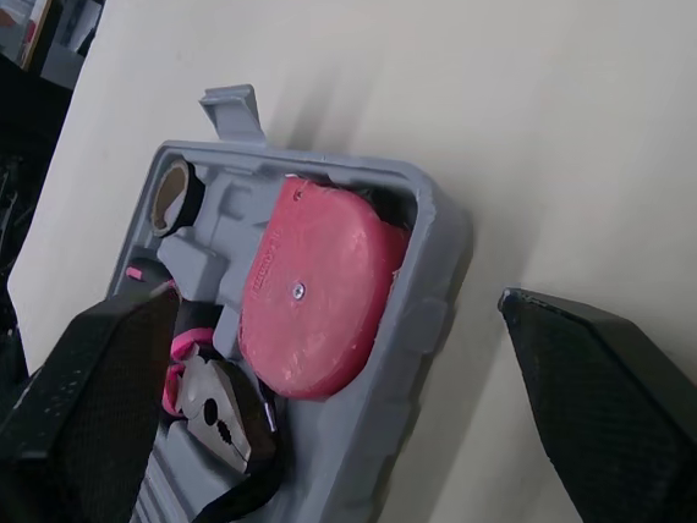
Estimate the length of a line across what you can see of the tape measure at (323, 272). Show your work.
Physical span ≈ 5.7 cm
Edges: (280, 395), (352, 191)
Span in the image = √((352 - 280)² + (395 - 191)²) = 216 px
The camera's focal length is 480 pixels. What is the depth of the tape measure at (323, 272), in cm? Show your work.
Depth = focal length × physical span / span in the image = 480 × 5.7 / 216 = 12.7 cm
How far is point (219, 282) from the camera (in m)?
0.19
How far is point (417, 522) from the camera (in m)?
0.11
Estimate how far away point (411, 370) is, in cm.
11.0
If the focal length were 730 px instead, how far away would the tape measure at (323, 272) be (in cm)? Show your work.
Depth = focal length × physical span / span in the image = 730 × 5.7 / 216 = 19.3 cm
